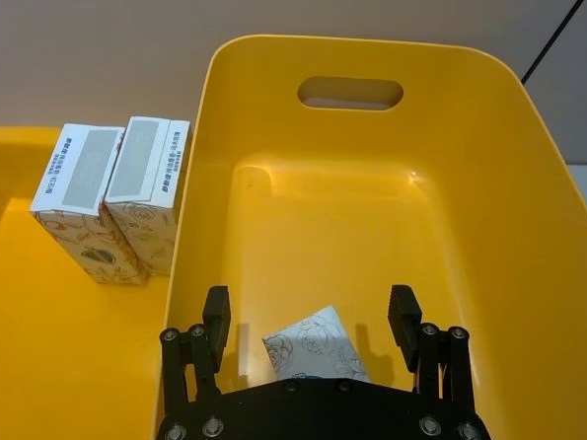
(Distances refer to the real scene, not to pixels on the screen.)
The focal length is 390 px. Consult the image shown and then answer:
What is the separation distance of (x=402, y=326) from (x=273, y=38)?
0.199 m

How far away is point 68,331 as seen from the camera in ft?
0.846

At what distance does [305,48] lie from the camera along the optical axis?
0.263 metres

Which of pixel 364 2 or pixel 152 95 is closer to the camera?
pixel 364 2

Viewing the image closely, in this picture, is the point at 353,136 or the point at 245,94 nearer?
the point at 245,94

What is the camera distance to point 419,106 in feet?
1.006

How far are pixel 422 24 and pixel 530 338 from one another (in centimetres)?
21.0

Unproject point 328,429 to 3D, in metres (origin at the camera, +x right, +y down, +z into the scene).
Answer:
(0.010, 0.058, 0.107)

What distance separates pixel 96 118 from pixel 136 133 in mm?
127

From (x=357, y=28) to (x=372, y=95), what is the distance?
0.058 m

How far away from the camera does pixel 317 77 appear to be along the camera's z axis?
28.7cm

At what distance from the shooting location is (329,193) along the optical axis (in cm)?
33.8

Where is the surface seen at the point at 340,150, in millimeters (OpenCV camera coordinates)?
(42, -61, 344)

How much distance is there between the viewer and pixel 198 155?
215 millimetres

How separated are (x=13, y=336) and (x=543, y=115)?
43.9 centimetres

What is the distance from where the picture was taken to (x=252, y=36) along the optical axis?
25.3 centimetres

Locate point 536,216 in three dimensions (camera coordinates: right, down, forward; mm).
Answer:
(146, -2, 234)

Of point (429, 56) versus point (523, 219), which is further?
point (429, 56)

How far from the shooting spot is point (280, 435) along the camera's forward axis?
0.106 meters

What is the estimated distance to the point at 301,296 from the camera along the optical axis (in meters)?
0.289

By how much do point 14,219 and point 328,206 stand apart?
250 millimetres

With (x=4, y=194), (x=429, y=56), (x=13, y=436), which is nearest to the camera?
(x=13, y=436)

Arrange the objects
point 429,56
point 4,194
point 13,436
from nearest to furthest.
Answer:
1. point 13,436
2. point 429,56
3. point 4,194
